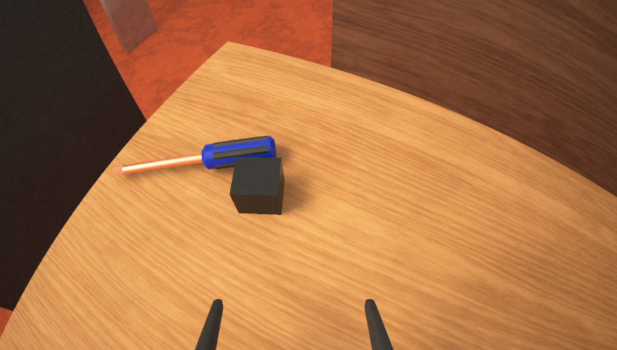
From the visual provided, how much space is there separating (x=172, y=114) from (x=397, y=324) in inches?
10.39

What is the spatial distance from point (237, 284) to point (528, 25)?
2.012 feet

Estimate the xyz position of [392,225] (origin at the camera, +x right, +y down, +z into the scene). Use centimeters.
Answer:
(6.0, 3.6, 21.4)

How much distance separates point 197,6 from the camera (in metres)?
1.89

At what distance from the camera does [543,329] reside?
163 mm

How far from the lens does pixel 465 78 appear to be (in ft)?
1.94

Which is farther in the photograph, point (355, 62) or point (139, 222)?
point (355, 62)

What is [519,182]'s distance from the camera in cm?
23.0

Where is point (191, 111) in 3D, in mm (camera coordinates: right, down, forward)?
(-111, -61, 278)

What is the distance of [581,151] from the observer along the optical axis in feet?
1.76

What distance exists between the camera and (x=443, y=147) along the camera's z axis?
250 mm

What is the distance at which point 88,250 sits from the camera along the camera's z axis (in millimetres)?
203

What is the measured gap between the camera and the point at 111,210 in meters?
0.22

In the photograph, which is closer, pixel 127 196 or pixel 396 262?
pixel 396 262

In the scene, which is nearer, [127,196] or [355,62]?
[127,196]

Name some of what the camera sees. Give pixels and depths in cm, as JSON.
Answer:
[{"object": "screwdriver", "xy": [211, 155], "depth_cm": 22.5}, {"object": "block", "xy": [258, 185], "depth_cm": 20.0}]

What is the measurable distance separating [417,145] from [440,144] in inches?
0.87

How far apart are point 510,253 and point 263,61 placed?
11.61 inches
